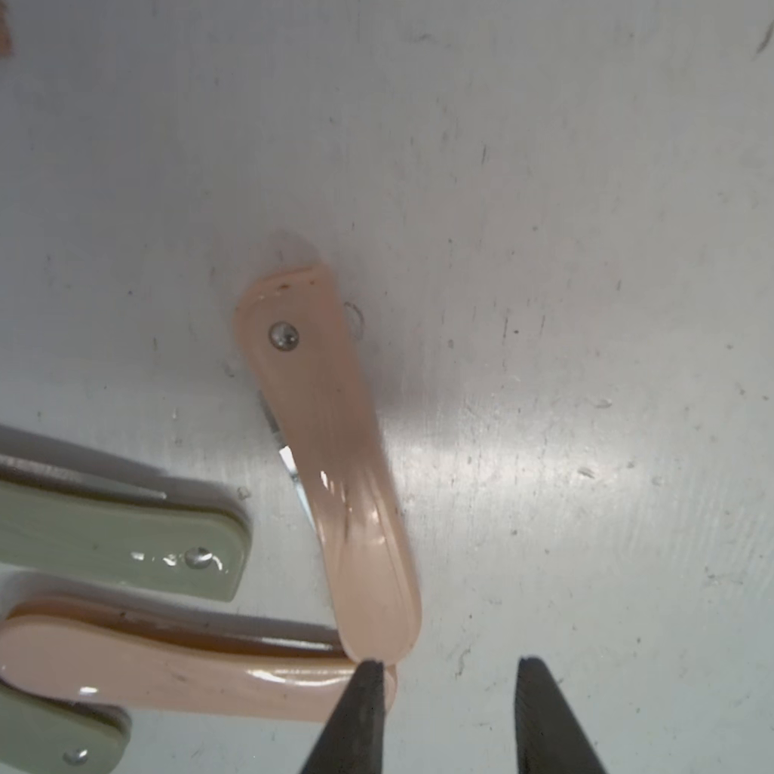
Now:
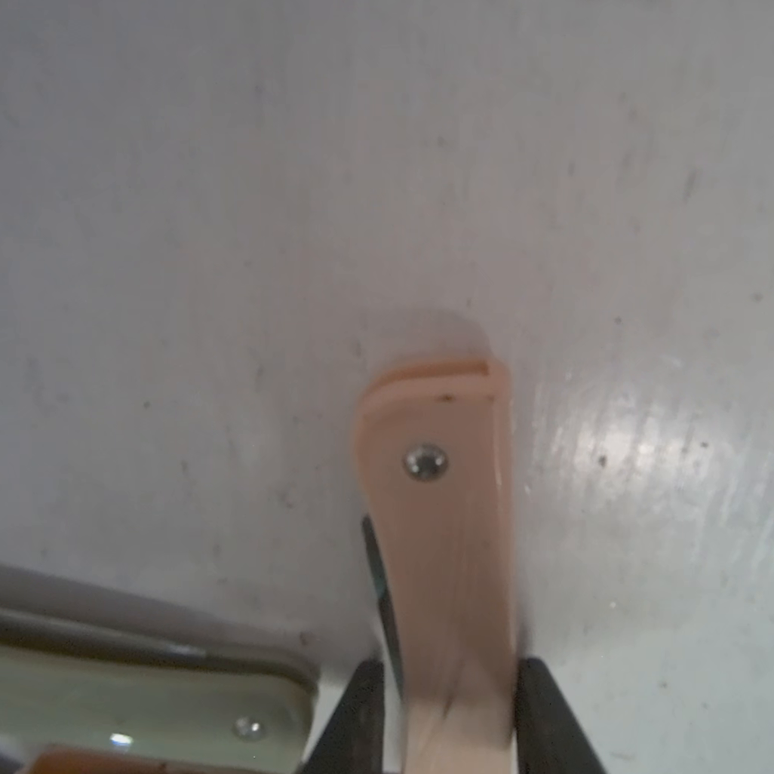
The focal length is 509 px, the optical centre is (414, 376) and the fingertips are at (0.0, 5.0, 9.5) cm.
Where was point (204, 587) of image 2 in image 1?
[164, 447]
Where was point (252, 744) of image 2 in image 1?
[202, 580]
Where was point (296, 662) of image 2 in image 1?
[235, 510]
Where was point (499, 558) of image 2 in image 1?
[352, 402]
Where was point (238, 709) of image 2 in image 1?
[192, 539]
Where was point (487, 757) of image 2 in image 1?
[383, 558]
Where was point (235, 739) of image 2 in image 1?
[189, 574]
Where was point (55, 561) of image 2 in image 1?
[48, 422]
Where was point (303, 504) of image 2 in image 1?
[241, 374]
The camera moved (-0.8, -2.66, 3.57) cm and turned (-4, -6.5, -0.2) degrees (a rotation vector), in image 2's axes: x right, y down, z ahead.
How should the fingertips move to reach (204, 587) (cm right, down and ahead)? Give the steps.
Same point in image 1: (164, 447)
Lens distortion: small
Corrected for the turn = (164, 447) rotated by (4, 6.5, 0.2) degrees = (233, 408)
Shift in y = 408 - 587 = -179 px
Pixels from centre = 408 - 376 = 32 px
Depth = (focal length * move down - pixels from centre * move ahead) / shift = (509 * (-2.66) - 32 * 3.57) / (-179) = (-1353.94 - 114.24) / (-179) = -1468.18 / (-179) = 8.2 cm
Right of the camera ~ -3.4 cm
Down from the camera ~ 3.2 cm
From the fingertips = (right, down, depth) - fingertips = (-3.4, 3.2, 8.2) - (0.0, 5.0, 9.5) = (-3.4, -1.8, -1.3) cm
Would closing now pinch that exact spot? no
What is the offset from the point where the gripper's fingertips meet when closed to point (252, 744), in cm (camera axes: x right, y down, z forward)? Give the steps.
Same point in image 1: (202, 580)
Lens distortion: small
Corrected for the turn = (202, 580) rotated by (4, 6.5, 0.2) degrees = (271, 532)
Shift in y = 532 - 744 = -212 px
Pixels from centre = 532 - 376 = 156 px
Depth = (focal length * move down - pixels from centre * move ahead) / shift = (509 * (-2.66) - 156 * 3.57) / (-212) = (-1353.94 - 556.92) / (-212) = -1910.86 / (-212) = 9.0 cm
Right of the camera ~ -2.9 cm
Down from the camera ~ 6.1 cm
From the fingertips = (right, down, depth) - fingertips = (-2.9, 6.1, 9.0) - (0.0, 5.0, 9.5) = (-2.9, 1.1, -0.5) cm
Would closing now pinch that exact spot? maybe
